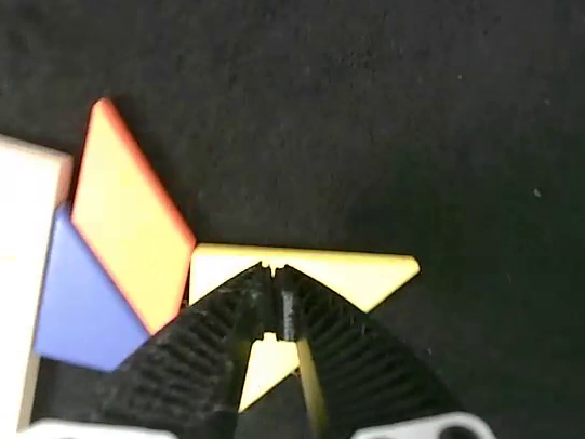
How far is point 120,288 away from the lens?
0.16 meters

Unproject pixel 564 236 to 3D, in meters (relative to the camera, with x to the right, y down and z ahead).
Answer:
(0.089, 0.005, 0.160)

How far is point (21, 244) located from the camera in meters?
0.15

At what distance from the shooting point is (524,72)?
146 mm

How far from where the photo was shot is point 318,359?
0.319 feet

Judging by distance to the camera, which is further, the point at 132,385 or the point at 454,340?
the point at 454,340

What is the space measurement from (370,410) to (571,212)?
111 millimetres

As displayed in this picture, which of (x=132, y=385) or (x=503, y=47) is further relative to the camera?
(x=503, y=47)

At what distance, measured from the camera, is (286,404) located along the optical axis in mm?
174

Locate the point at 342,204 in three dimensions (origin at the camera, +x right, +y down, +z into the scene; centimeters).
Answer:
(1.6, -0.5, 15.5)

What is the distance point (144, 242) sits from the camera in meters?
0.15

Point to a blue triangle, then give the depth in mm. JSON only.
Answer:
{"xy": [83, 309], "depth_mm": 160}

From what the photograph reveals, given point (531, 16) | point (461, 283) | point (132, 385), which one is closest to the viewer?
point (132, 385)

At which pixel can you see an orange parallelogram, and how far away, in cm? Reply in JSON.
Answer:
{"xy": [127, 215], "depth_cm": 15.3}

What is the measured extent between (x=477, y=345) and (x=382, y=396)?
9.5 centimetres

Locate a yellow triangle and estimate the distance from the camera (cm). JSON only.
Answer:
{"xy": [338, 275], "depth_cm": 15.9}

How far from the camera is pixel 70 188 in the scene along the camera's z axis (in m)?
0.15

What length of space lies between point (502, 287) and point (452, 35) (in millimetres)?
83

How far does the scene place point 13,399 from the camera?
0.542ft

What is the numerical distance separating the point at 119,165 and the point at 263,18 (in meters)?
0.06
